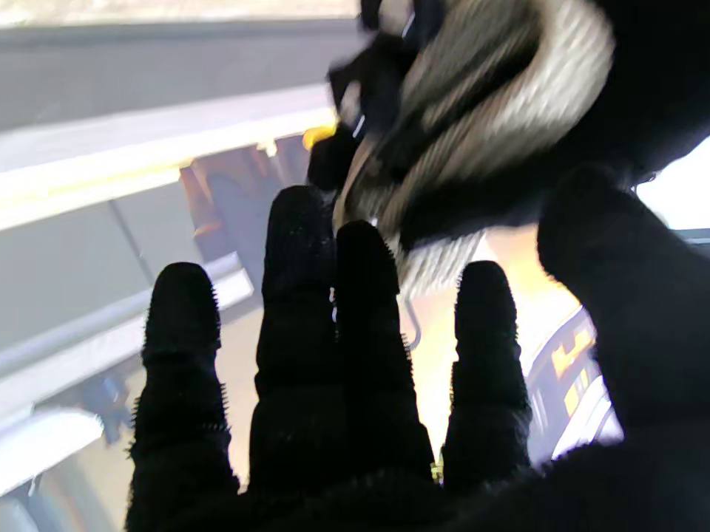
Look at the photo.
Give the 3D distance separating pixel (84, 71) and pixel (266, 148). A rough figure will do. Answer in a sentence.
I'd say 0.17 m.

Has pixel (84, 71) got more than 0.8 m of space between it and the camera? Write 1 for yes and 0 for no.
0

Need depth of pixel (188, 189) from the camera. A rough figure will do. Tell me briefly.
0.40 m, roughly.

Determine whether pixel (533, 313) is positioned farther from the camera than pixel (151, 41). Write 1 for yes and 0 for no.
1

